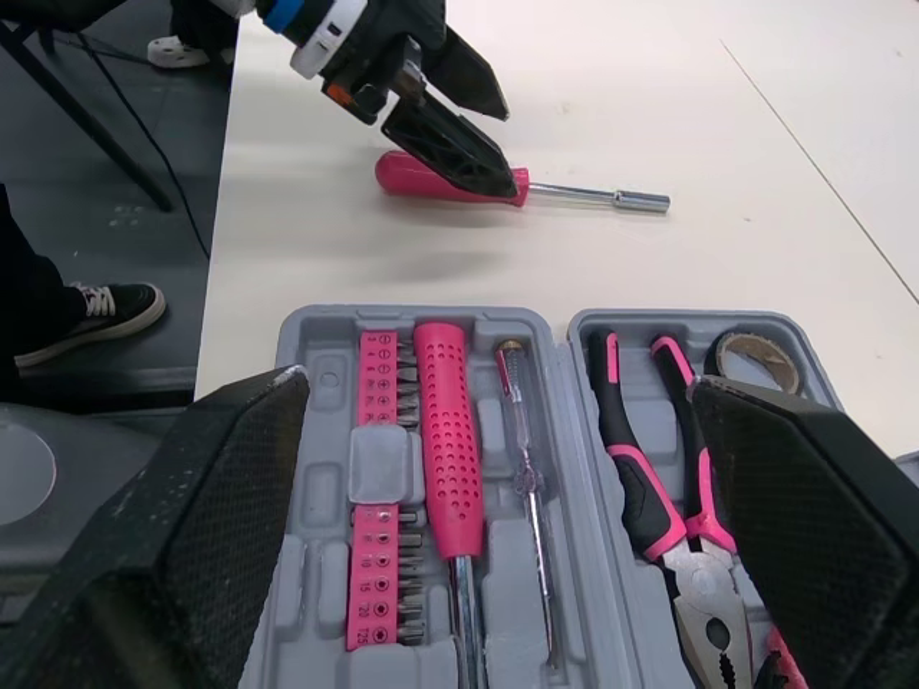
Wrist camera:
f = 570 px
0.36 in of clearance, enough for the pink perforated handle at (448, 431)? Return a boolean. False
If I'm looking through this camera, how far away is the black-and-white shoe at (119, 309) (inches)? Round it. I'd estimate 40 in.
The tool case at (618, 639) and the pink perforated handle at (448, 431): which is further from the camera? The pink perforated handle is the more distant one.
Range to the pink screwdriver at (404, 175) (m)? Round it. The camera is 0.30 m from the pink screwdriver at (404, 175).
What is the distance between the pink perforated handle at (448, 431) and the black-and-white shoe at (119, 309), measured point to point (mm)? Approximately 1002 mm.
